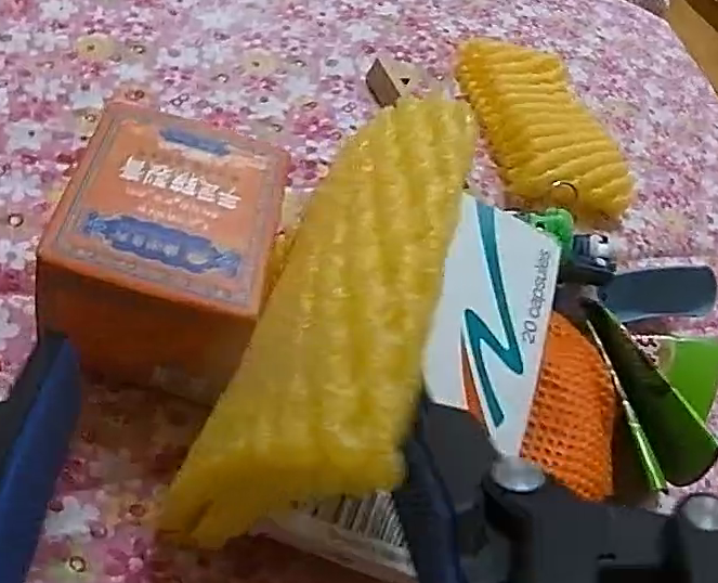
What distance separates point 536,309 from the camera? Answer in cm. 15.5 centimetres from the camera.
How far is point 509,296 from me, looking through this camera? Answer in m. Its depth is about 0.153 metres.
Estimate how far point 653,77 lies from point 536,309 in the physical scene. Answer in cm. The distance is about 25.9 centimetres.
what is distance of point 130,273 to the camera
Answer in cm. 11.9 centimetres.
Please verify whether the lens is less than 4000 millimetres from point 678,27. yes
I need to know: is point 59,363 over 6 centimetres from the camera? yes
